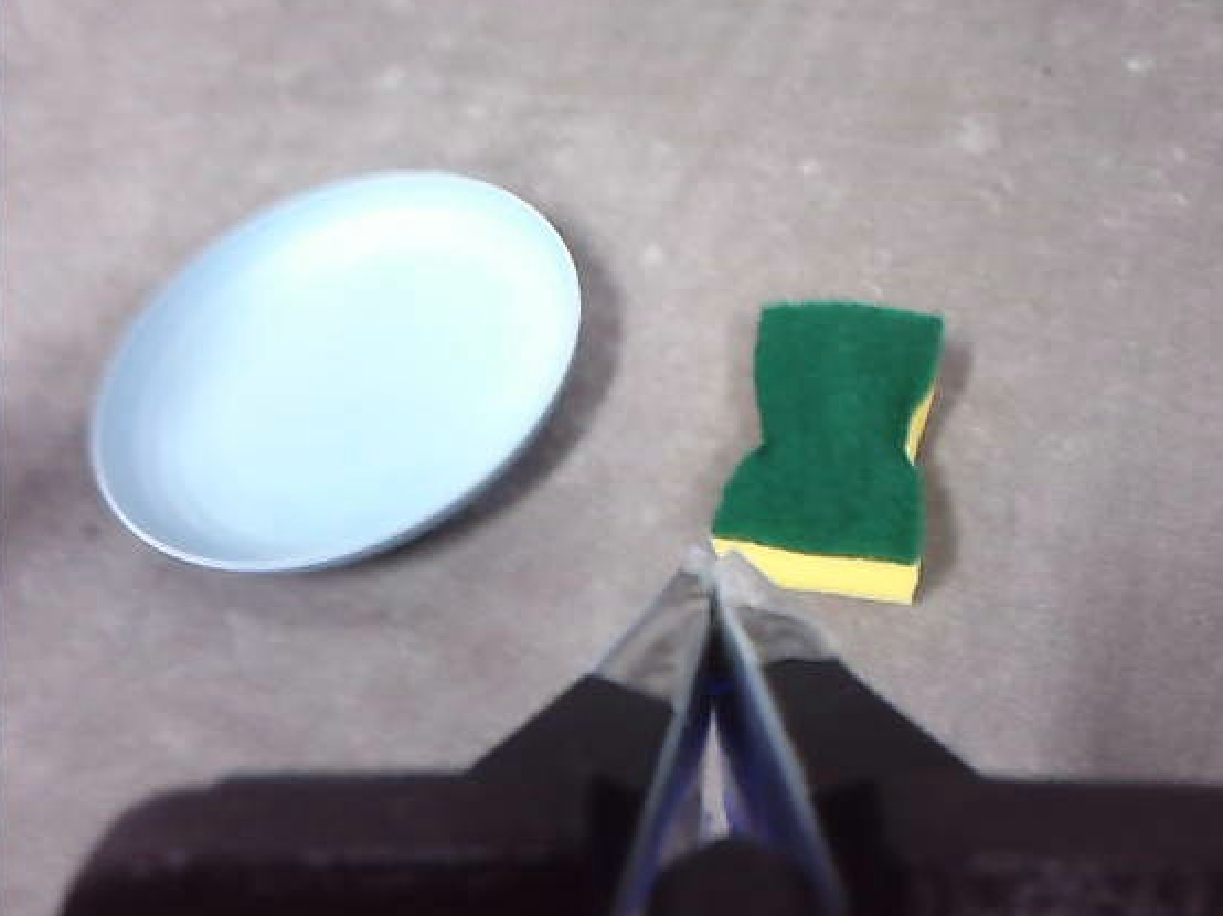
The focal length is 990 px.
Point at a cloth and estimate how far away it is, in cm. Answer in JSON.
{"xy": [833, 444], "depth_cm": 32.6}
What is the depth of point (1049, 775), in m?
0.29
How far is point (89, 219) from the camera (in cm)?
51.6
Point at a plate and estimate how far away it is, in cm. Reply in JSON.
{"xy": [332, 367], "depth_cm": 42.0}
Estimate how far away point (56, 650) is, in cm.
36.6
